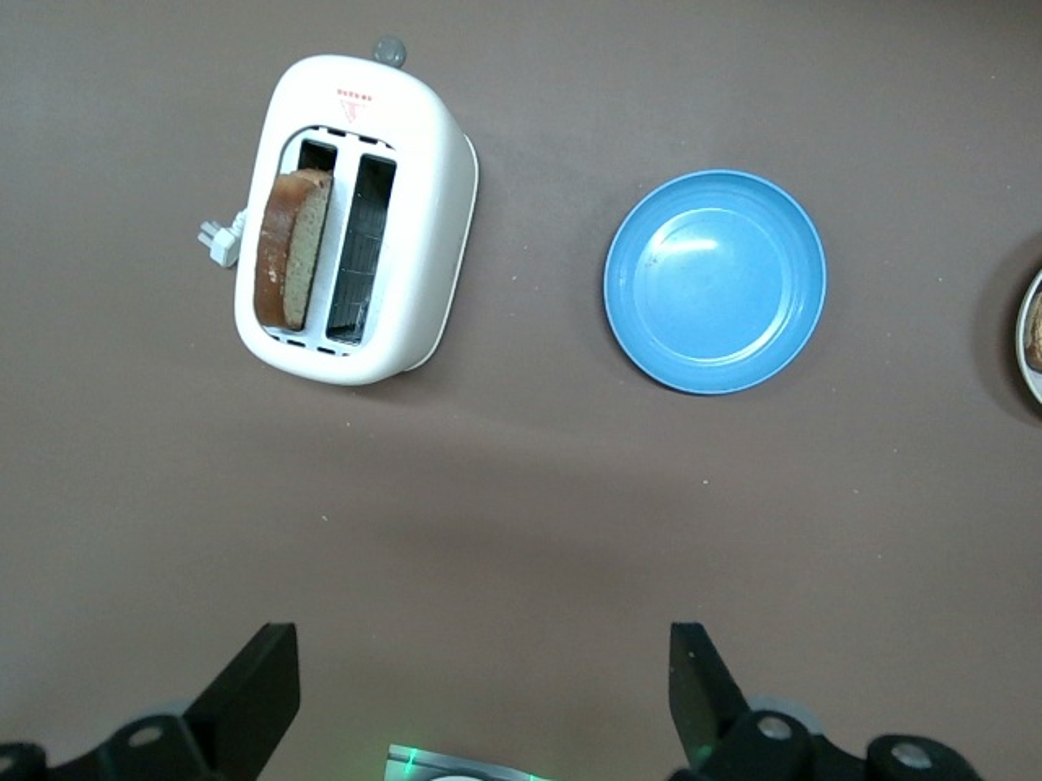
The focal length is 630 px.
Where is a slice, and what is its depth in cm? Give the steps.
Position in the image: (298, 202)
Edges: (272, 326), (303, 170)
Span in the image = √((303 − 272)² + (326 − 170)²) = 159 px
Physical span ≈ 10.3 cm
Distance from the camera = focal length × physical span / span in the image = 630 × 10.3 / 159 = 40.8 cm
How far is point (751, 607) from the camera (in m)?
0.634
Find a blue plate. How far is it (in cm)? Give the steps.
Position in the image: (713, 272)
Edges: (715, 171), (715, 392)
Span in the image = 392 − 171 = 221 px
Physical span ≈ 19.6 cm
Distance from the camera = focal length × physical span / span in the image = 630 × 19.6 / 221 = 55.9 cm
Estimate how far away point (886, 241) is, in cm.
57.3
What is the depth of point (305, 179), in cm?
39.5
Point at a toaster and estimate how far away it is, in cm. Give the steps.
Position in the image: (352, 117)
Edges: (278, 366), (425, 85)
Span in the image = √((425 − 278)² + (366 − 85)²) = 317 px
Physical span ≈ 21.6 cm
Distance from the camera = focal length × physical span / span in the image = 630 × 21.6 / 317 = 42.9 cm
